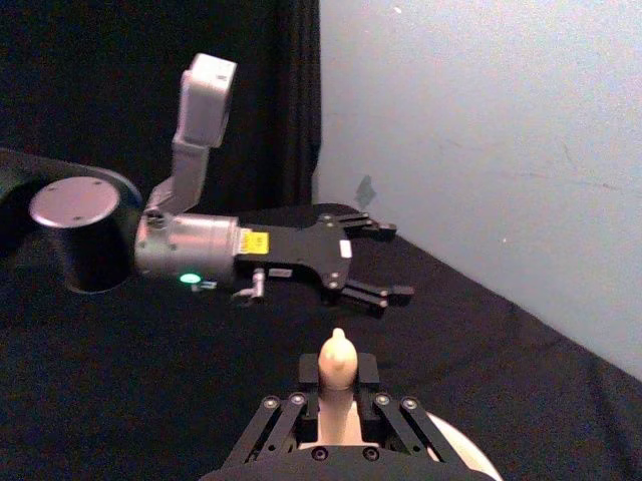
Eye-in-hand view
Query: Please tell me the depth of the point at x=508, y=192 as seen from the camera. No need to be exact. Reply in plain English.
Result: 0.51m.
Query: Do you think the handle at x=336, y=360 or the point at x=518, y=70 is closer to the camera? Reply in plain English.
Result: The handle at x=336, y=360.
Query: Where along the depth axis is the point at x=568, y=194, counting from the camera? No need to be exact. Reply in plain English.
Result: Approximately 0.44m.
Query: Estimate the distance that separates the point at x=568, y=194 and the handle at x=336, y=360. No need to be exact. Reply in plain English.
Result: Approximately 0.41m.
